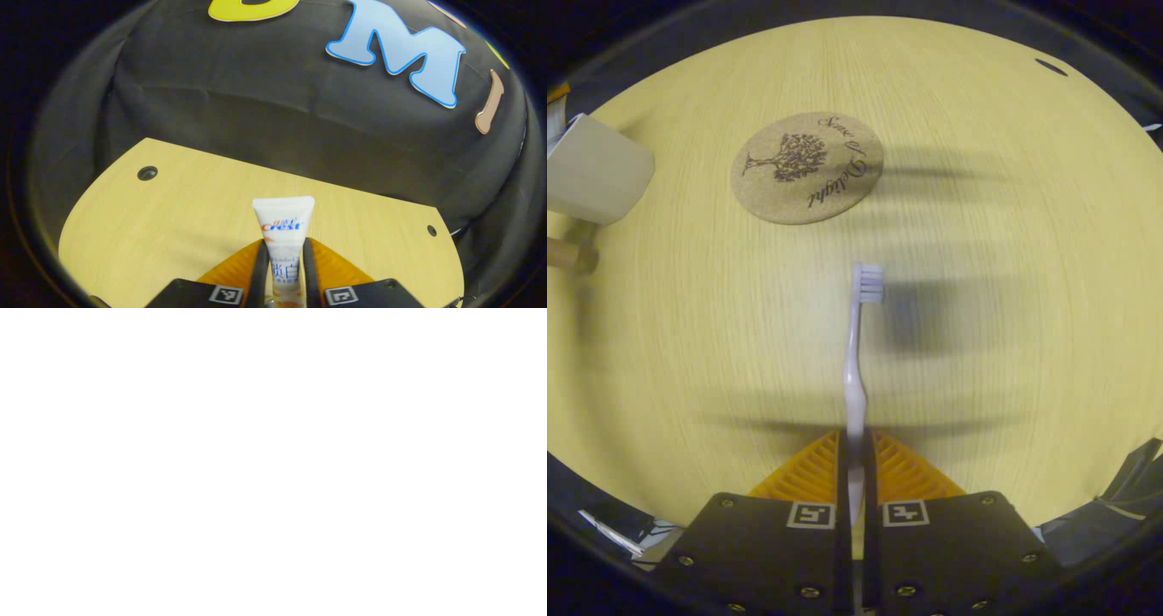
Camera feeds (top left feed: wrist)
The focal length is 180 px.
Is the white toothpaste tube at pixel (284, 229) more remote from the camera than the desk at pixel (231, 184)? no
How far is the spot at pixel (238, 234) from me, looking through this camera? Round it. 29 cm
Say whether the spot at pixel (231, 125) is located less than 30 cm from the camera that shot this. no
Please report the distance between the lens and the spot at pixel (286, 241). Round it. 11 cm
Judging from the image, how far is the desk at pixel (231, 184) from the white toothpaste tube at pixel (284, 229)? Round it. 32 cm
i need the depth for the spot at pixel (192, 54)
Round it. 41 cm
